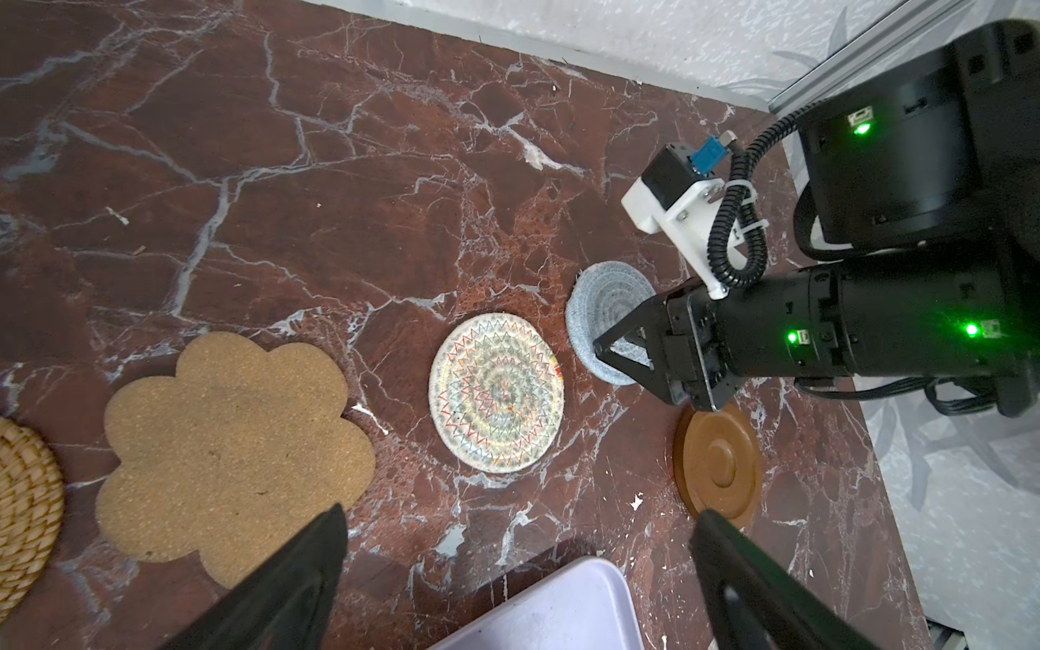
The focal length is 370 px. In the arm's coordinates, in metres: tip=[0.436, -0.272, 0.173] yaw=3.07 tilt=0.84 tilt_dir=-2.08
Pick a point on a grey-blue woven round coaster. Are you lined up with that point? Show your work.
Grey-blue woven round coaster: at (612, 287)
Where the gripper would land, going straight down: (407, 474)
Gap right in the picture ≈ 0.168 m
Gap up in the picture ≈ 0.141 m
Picture right, in the arm's axes = (cos(yaw), sin(yaw)) = (cos(3.07), sin(3.07)) = (-0.997, 0.072)
Picture up, in the arm's axes = (-sin(yaw), cos(yaw)) = (-0.072, -0.997)
Move = gap right · picture right + gap up · picture up = 0.168 · (-0.997, 0.072) + 0.141 · (-0.072, -0.997) = (-0.178, -0.128) m
Goal = tip + move = (0.436, -0.272) + (-0.178, -0.128) = (0.258, -0.400) m
Distance to move = √((-0.178)² + (-0.128)²) = 0.219 m
Lined up (within 0.02 m)? 0.219 ≥ 0.02, so no
